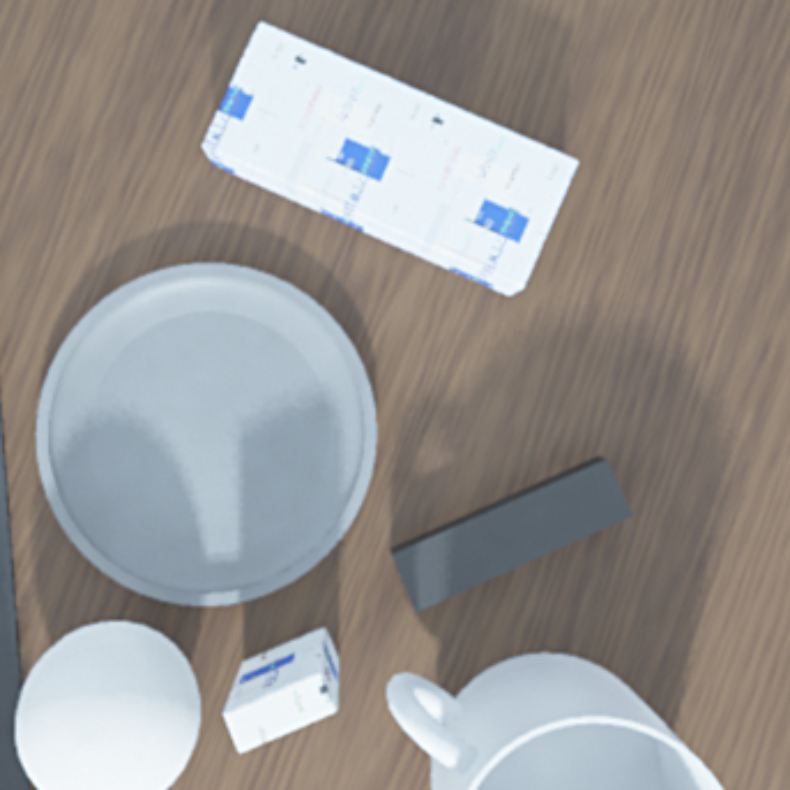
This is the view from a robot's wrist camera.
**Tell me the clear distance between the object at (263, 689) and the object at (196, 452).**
~2.3 cm.

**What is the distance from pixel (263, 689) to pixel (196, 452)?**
~10.1 cm.

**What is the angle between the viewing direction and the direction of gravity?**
~3°.

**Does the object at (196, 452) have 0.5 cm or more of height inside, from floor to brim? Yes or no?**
Yes.

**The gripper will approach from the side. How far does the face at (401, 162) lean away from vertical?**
~90°.

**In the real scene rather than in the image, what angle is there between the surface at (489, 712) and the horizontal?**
~89°.

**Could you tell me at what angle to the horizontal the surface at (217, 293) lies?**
~21°.

